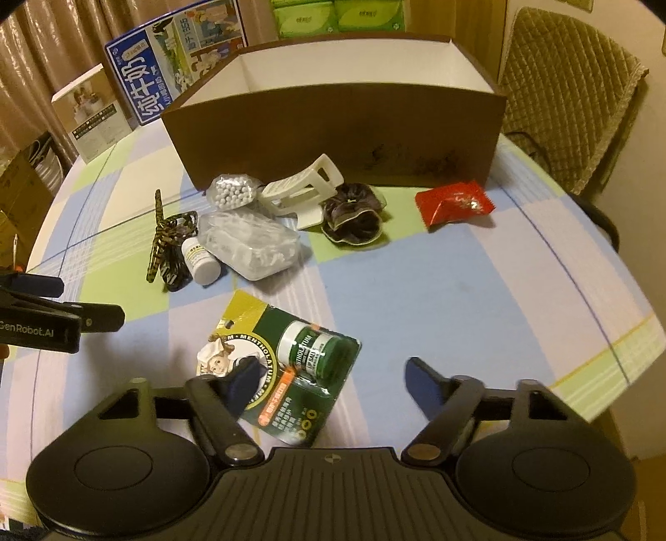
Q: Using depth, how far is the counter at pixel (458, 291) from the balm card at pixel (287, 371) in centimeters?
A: About 14.9 cm
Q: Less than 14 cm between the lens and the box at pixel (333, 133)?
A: No
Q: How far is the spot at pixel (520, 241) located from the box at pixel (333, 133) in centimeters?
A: About 20.8 cm
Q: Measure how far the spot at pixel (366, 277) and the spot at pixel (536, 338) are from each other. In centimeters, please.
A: About 15.2 cm
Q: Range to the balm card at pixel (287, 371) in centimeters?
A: About 22.0 cm
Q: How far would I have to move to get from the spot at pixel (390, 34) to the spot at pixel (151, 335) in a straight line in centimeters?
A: About 50.1 cm
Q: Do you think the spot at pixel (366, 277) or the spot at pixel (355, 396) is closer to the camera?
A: The spot at pixel (355, 396)
